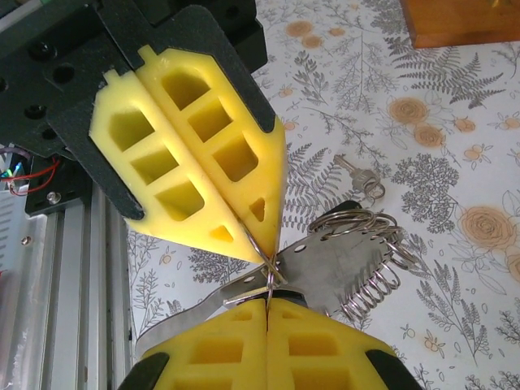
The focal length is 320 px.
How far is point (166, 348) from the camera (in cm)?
6.5
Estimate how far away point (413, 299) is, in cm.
24.2
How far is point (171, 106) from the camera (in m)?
0.084
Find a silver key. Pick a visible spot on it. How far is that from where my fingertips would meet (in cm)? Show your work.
Where the fingertips would meet: at (266, 315), depth ≈ 9.3 cm
Silver key: at (366, 180), depth ≈ 30.4 cm
Ahead = object depth - fingertip depth = 30.4 - 9.3 = 21.1 cm
Right of the fingertips ≈ 9.8 cm
Down from the fingertips ≈ -4.9 cm
Distance = √(ahead² + right² + down²) = √(21.1² + 9.8² + (-4.9)²) = 23.8 cm
